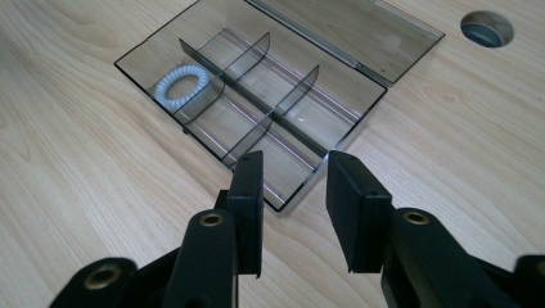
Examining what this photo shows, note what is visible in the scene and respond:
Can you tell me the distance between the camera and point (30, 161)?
247mm

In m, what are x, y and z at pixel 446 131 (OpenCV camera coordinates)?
(0.151, -0.019, 0.240)

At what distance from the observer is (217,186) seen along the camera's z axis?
0.756ft

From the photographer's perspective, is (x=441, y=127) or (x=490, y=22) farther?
(x=490, y=22)

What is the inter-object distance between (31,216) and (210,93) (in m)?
0.179

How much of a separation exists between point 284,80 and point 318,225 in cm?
13.8

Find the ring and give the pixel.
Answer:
(181, 82)

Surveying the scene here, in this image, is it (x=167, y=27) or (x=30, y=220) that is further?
(x=167, y=27)

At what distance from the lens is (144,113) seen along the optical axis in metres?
0.260

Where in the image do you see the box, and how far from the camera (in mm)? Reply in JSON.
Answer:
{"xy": [257, 96], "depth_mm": 262}

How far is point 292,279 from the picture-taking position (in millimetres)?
202

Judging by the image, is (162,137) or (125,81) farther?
(125,81)

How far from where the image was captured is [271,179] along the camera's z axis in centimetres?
23.0

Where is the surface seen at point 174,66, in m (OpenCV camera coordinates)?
(-0.098, -0.088, 0.280)

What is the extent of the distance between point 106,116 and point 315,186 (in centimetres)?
20.4

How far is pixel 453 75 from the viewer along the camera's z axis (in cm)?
26.2

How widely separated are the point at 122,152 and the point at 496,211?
310mm

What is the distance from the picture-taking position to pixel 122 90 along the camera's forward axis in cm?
27.2

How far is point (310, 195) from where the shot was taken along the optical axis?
224mm
